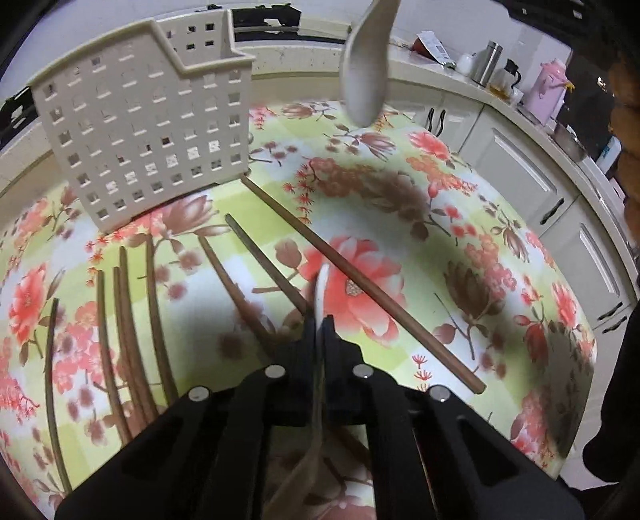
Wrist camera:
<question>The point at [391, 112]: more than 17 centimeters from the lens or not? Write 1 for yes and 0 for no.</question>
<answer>1</answer>
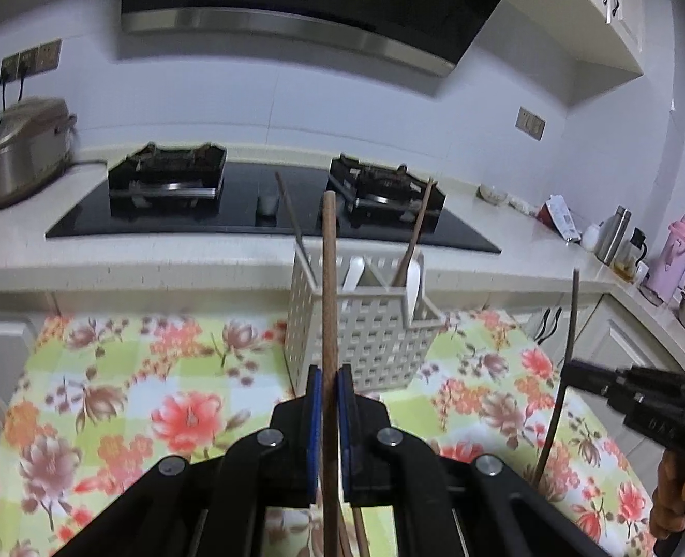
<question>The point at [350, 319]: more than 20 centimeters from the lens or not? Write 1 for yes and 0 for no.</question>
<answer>1</answer>
